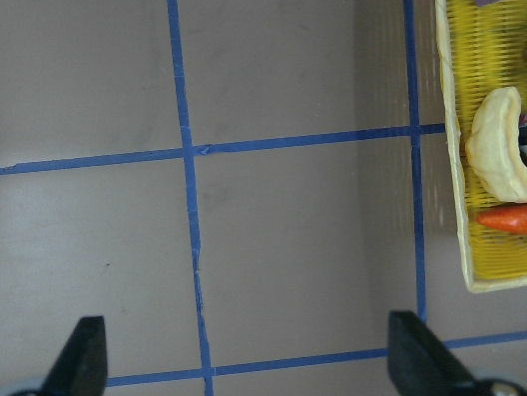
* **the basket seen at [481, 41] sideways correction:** 26 cm to the right
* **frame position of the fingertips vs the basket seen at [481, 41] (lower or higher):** lower
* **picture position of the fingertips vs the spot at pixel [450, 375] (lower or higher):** higher
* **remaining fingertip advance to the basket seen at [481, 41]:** 33 cm
